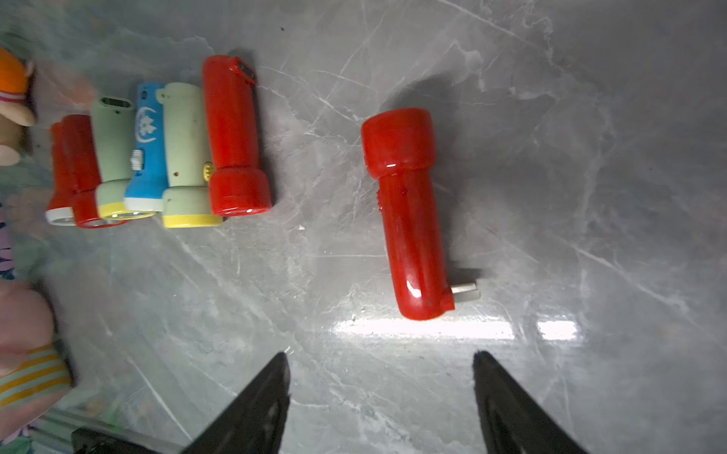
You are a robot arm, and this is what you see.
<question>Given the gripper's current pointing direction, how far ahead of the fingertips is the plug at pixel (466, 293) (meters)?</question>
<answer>0.075 meters.</answer>
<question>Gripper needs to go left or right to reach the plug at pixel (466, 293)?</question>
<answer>Right, as far as I can tell.</answer>
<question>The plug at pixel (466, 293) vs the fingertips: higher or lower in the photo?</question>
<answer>In the photo, the plug at pixel (466, 293) appears higher than the fingertips.</answer>
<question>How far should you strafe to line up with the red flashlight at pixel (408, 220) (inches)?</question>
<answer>Roughly 0.8 inches to the right for the red flashlight at pixel (408, 220).</answer>
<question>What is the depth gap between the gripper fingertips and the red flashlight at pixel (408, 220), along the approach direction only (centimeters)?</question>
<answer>Around 7.6 centimeters to go.</answer>
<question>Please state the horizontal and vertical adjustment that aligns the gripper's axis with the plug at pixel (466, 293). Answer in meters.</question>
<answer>To line the gripper up with the plug at pixel (466, 293) in its own frame, it should move 0.062 meters to the right and 0.032 meters down.</answer>
